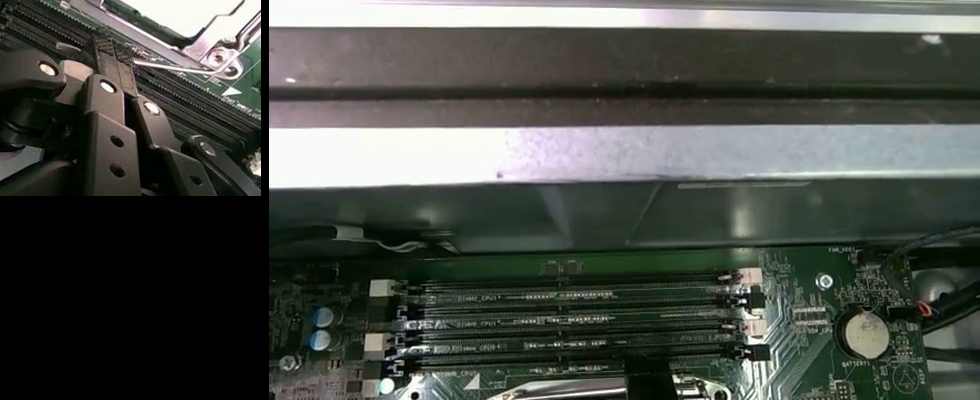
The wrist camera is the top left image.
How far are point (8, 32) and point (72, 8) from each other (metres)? About 0.032 metres apart.
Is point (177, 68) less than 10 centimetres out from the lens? No.
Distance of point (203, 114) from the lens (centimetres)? Estimated at 20.5 centimetres.
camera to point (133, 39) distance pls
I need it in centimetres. Estimated at 17.8 centimetres.
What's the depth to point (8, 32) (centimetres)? 17.5 centimetres from the camera.
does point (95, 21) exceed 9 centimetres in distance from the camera Yes.
